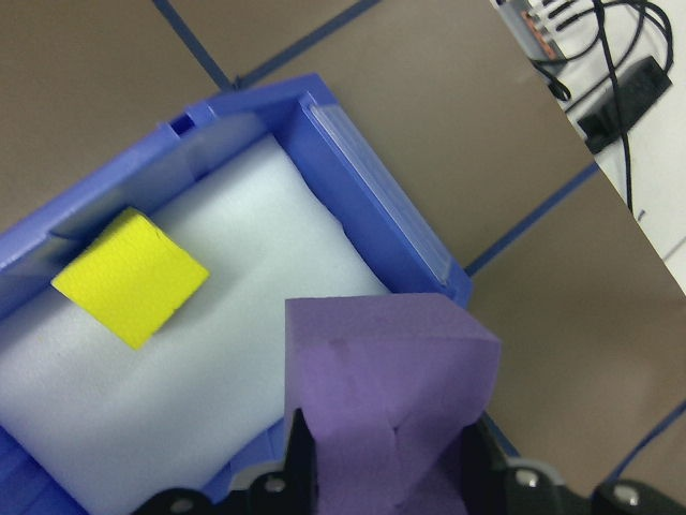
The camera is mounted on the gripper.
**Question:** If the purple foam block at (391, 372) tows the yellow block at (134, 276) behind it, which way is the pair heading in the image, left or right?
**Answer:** right

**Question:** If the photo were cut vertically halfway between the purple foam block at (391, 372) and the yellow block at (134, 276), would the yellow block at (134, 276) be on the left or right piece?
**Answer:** left

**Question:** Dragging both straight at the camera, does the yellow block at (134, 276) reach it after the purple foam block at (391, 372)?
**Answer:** yes

